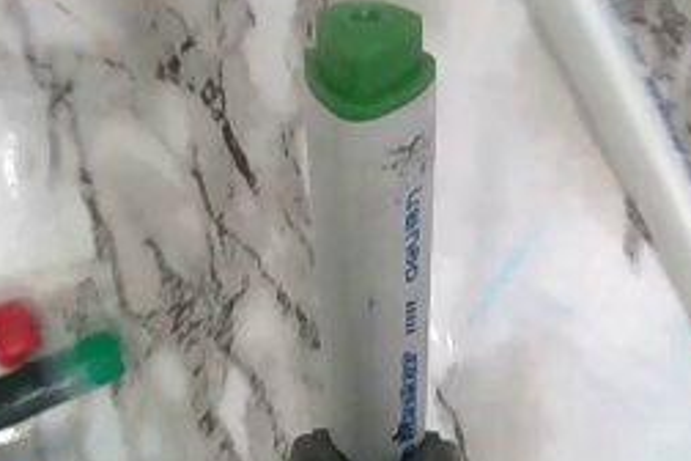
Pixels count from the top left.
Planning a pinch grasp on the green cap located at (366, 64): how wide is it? 12 millimetres.
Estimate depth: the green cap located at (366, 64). 98 millimetres.
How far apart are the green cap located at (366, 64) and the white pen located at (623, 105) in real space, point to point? 97 millimetres.
